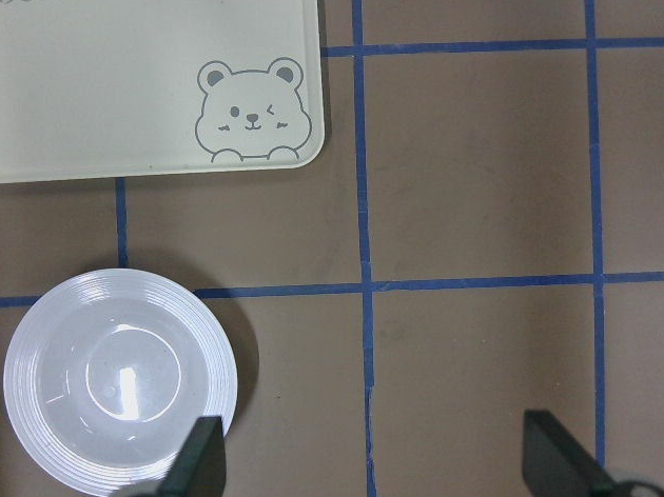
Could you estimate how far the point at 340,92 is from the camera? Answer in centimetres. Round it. 49 centimetres
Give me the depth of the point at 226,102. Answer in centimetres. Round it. 49 centimetres
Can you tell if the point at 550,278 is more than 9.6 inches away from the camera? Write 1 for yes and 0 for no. 1
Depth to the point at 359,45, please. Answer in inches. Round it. 19 inches
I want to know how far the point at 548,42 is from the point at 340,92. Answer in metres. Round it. 0.22 metres
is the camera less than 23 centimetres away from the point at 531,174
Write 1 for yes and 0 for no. 0
